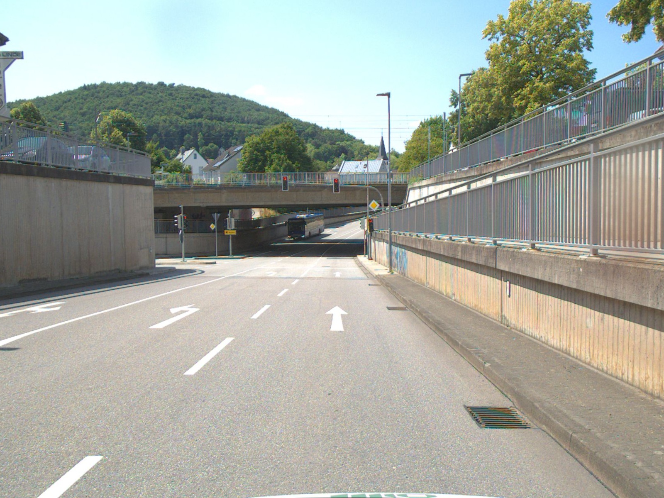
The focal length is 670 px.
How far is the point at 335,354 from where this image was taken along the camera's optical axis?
917 cm

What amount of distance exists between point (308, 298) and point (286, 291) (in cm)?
261

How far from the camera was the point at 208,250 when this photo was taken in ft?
228

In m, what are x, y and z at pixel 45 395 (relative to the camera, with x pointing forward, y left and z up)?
(6.66, 2.81, -1.37)

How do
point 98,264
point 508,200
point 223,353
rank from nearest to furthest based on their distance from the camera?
point 223,353
point 508,200
point 98,264

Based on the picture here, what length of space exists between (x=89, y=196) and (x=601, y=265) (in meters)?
23.4

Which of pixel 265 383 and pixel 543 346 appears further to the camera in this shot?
pixel 543 346

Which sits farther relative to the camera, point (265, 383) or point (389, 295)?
point (389, 295)

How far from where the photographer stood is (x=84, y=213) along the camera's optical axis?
25998 millimetres

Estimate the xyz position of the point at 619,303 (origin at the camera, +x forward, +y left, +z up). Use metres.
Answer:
(6.81, -2.96, -0.53)

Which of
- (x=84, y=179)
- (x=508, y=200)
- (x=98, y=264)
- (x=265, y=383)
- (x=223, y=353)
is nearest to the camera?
(x=265, y=383)

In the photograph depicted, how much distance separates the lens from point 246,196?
66942 millimetres

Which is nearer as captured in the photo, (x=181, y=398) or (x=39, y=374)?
(x=181, y=398)

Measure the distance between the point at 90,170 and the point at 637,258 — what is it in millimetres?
23586

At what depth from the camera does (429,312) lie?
13.7 metres

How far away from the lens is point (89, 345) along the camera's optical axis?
993cm

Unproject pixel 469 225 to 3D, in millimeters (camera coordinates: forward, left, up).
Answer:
(14823, -3063, 487)

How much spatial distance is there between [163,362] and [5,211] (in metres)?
13.8

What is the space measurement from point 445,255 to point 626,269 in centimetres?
1135

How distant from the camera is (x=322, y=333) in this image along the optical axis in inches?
453

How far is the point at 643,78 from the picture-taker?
14.1 metres

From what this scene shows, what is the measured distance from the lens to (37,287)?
20630 mm

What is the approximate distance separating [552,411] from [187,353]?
529 centimetres
